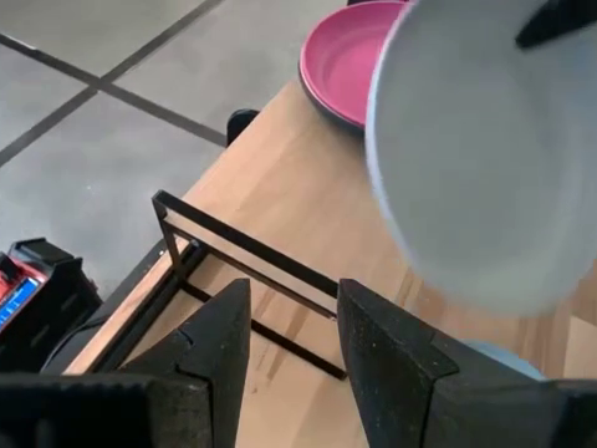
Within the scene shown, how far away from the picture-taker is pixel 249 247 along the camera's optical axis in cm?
28.8

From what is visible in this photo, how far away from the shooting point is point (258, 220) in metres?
0.342

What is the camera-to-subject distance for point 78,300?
1.022m

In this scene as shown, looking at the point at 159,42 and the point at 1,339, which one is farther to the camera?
the point at 159,42

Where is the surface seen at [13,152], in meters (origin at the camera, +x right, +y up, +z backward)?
(-1.220, 0.307, -1.610)

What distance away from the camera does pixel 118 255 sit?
4.575 ft

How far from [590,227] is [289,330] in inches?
11.11

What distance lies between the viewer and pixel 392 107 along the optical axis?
0.224 m

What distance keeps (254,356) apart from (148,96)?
1.801 meters

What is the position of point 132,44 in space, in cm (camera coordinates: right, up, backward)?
(-91.3, 98.8, -213.7)

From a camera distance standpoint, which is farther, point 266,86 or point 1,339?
point 266,86

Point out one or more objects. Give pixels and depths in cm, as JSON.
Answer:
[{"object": "shelf", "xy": [258, 245], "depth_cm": 28.7}, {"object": "held plate", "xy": [490, 149], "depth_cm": 25.9}]

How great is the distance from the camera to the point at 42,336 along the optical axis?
3.102 ft

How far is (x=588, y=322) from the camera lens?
0.494 metres

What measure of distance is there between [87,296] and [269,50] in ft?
5.550

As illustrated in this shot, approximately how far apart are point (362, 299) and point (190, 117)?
189.9 centimetres

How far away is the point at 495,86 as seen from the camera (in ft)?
0.870

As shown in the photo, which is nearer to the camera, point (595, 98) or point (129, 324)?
point (595, 98)
